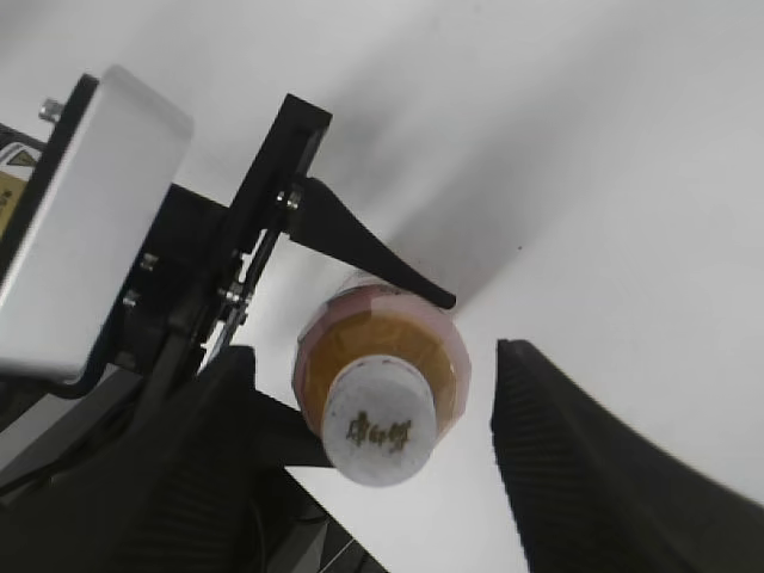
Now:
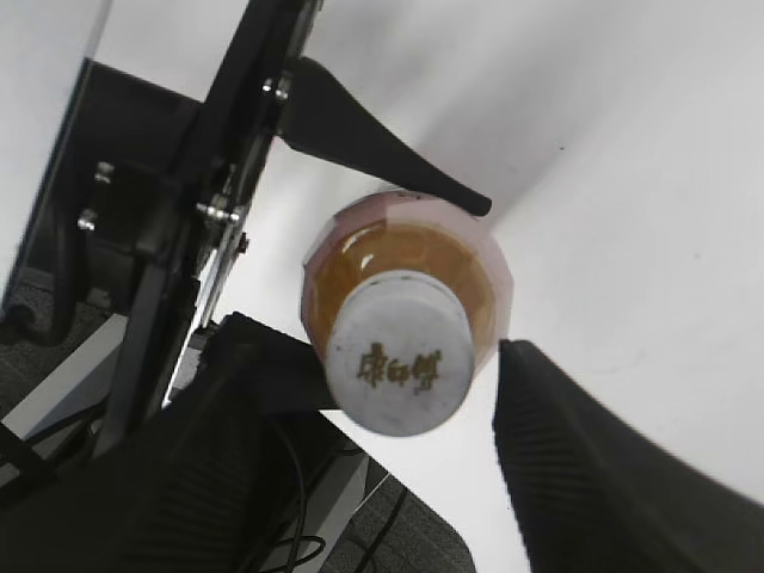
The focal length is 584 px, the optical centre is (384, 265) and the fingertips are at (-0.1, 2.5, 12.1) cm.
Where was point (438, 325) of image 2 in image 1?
[410, 400]
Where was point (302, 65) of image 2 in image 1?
[310, 182]
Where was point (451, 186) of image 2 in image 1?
[424, 284]
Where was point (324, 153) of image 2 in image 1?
[322, 251]
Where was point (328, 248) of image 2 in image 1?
[322, 330]
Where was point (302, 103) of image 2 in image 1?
[308, 213]
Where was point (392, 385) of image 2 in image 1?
[373, 445]
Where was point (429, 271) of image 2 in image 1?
[404, 356]
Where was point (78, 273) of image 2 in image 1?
[112, 340]
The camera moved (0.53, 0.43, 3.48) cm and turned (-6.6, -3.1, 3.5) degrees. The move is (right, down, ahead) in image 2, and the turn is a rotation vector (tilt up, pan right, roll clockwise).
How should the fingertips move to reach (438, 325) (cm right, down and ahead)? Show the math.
In image 1: (410, 400)
Lens distortion: small
Without the rotation = (410, 400) rotated by (6.6, 3.1, -3.5) degrees = (447, 328)
Parallax in x = 447 − 438 = 9 px, too small to triangulate
Depth ≈ 10.4 cm
Right of the camera = (x − centre x) × depth / focal length = (438 − 384) × 10.4 / 584 = 1.0 cm
Down from the camera = (y − centre y) × depth / focal length = (325 − 265) × 10.4 / 584 = 1.1 cm
Offset = (right, down, depth) − fingertips = (1.0, 1.1, 10.4) − (-0.1, 2.5, 12.1) = (1.1, -1.4, -1.7) cm
Between the fingers? no
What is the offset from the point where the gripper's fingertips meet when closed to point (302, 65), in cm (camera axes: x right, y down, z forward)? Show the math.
In image 1: (310, 182)
Lens distortion: small
Without the rotation = (310, 182) rotated by (6.6, 3.1, -3.5) degrees = (334, 116)
Parallax in y = 116 − 65 = 51 px
Pixels from centre = 116 − 265 = -149 px
Depth = (focal length × move down − pixels from centre × move ahead) / parallax = (584 × 0.43 − (-149) × 3.48) / 51 = (251.12 − (-518.52)) / 51 = 769.64 / 51 = 15.1 cm
Right of the camera = (x − centre x) × depth / focal length = (302 − 384) × 15.1 / 584 = -2.1 cm
Down from the camera = (y − centre y) × depth / focal length = (65 − 265) × 15.1 / 584 = -5.2 cm
Offset = (right, down, depth) − fingertips = (-2.1, -5.2, 15.1) − (-0.1, 2.5, 12.1) = (-2.0, -7.7, 3.0) cm
Between the fingers? no
